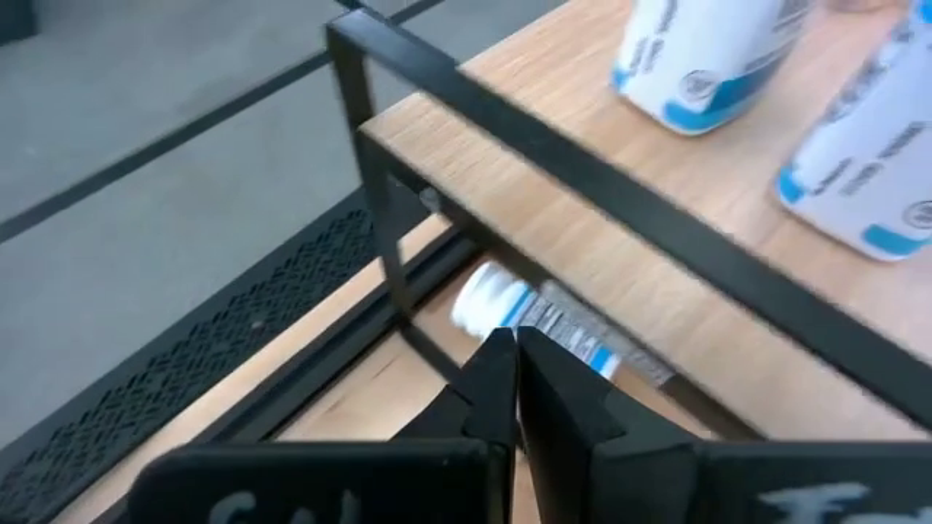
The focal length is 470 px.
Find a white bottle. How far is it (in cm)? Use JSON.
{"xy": [707, 48], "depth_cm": 12.2}
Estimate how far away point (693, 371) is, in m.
0.101
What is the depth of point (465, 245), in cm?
27.9
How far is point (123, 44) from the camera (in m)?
1.779
